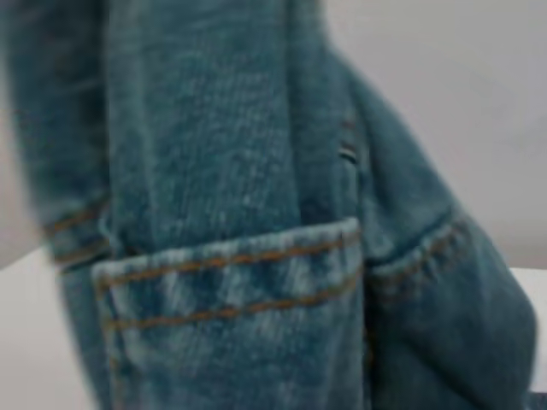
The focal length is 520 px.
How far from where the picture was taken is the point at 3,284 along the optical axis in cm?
57.5
